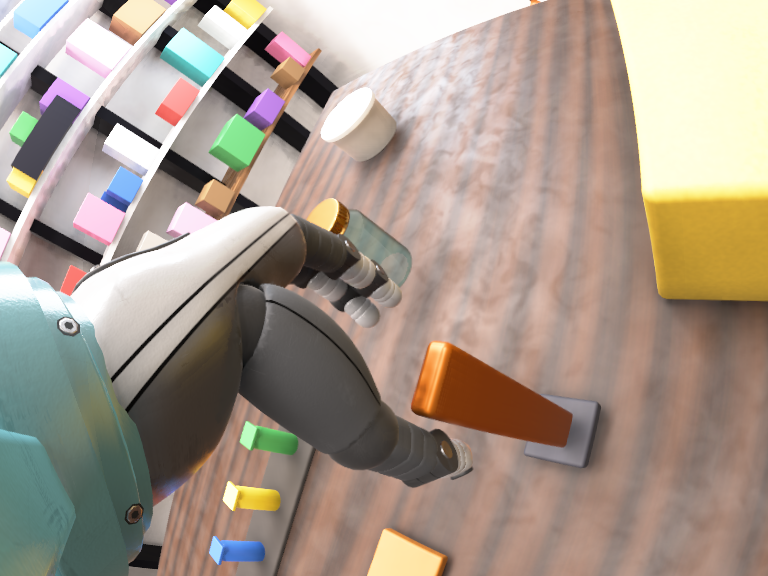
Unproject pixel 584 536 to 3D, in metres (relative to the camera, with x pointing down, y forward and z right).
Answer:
(0.181, 0.211, 0.146)

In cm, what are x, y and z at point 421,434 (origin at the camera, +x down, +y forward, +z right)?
(4.6, 11.4, 1.2)

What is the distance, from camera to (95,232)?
127.0 centimetres

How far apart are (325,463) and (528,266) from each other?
0.306m

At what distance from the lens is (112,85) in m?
1.341

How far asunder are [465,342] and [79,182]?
210.5 centimetres

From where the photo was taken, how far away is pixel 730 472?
6.35 inches

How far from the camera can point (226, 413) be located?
70mm

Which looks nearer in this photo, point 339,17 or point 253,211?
point 253,211

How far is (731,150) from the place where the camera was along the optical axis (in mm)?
126

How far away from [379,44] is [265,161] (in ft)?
3.816

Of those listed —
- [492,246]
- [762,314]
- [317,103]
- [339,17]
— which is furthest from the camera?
[317,103]

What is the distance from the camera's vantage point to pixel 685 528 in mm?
166

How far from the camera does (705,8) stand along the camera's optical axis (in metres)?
0.151

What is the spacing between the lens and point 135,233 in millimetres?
1755

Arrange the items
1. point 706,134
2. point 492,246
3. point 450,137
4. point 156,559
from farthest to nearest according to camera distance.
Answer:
point 156,559 → point 450,137 → point 492,246 → point 706,134

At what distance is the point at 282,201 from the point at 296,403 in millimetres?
755

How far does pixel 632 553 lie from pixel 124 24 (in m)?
2.281

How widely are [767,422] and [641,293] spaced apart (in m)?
0.147

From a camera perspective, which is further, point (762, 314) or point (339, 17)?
point (339, 17)

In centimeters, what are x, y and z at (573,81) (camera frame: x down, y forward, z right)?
(-25.9, 39.2, 23.8)

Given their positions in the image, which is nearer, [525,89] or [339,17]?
[525,89]

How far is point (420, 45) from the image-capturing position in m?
2.253
